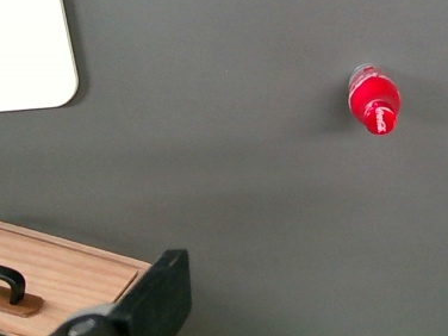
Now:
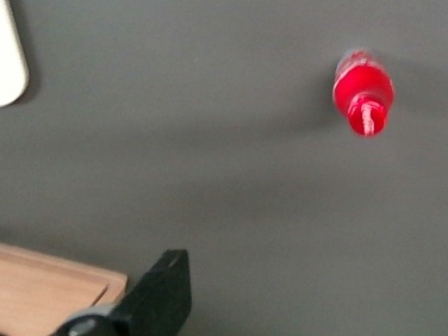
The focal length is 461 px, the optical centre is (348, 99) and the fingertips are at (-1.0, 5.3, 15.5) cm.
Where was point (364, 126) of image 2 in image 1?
[377, 127]
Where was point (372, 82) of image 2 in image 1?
[383, 91]
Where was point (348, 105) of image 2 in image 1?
[363, 110]
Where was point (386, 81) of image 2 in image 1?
[395, 91]
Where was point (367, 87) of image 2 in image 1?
[379, 95]
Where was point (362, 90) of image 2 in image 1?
[375, 97]
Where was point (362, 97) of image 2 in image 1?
[375, 103]
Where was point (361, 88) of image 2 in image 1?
[374, 96]
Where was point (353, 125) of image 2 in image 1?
[367, 126]
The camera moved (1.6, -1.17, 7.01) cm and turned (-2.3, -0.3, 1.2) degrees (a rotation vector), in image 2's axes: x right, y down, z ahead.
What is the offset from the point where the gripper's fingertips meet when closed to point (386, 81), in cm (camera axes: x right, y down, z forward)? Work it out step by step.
Same point in image 1: (395, 91)
Lens distortion: small
Without the rotation = (395, 91) rotated by (2.3, 0.3, -1.2) degrees = (397, 71)
Parallax in x = 397 - 386 = 11 px
Pixels from centre = 397 - 348 = 49 px
Depth = (focal length * move right - pixels from centre * move ahead) / parallax = (461 * 1.6 - 49 * 7.01) / 11 = (737.6 - 343.49) / 11 = 394.11 / 11 = 35.8 cm
Right of the camera = (x - centre x) * depth / focal length = (386 - 348) * 35.8 / 461 = 3.0 cm
Down from the camera = (y - centre y) * depth / focal length = (81 - 99) * 35.8 / 461 = -1.4 cm
Offset = (right, down, depth) - fingertips = (3.0, -1.4, 35.8) - (-1.0, 5.3, 15.5) = (4.0, -6.7, 20.3) cm
If I closed now, would that point be between the fingertips? no
